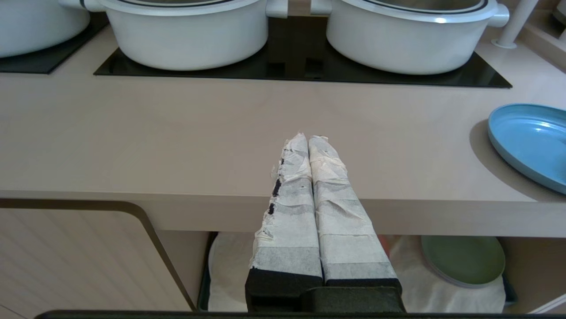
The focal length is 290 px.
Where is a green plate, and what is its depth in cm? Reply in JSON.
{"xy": [462, 259], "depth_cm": 74.8}
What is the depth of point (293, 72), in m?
0.57
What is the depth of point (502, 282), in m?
0.73
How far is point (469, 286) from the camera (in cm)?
70.2
